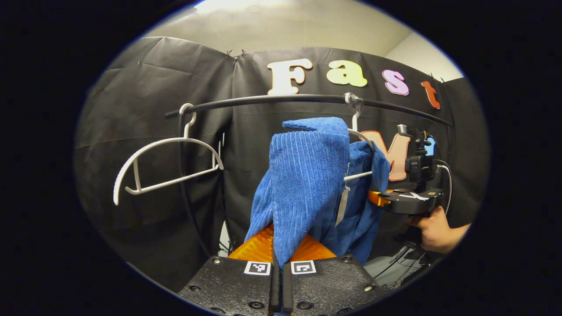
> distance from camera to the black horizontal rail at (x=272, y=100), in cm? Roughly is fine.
about 25cm
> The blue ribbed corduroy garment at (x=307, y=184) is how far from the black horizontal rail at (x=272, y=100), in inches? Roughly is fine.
about 8in
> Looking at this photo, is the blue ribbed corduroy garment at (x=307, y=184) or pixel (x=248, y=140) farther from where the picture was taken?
pixel (x=248, y=140)
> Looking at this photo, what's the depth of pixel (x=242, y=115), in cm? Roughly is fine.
about 76cm
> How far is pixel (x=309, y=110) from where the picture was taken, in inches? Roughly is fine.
about 27in
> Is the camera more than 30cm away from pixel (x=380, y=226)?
yes
